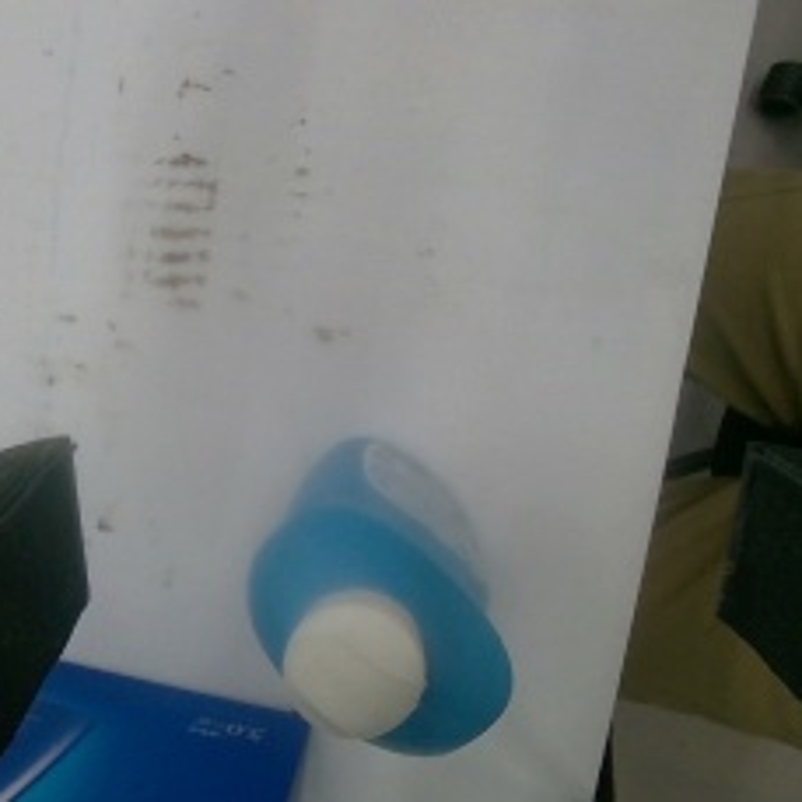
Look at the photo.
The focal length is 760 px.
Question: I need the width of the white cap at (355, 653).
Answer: 3.2 cm

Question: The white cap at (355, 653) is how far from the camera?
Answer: 16.9 cm

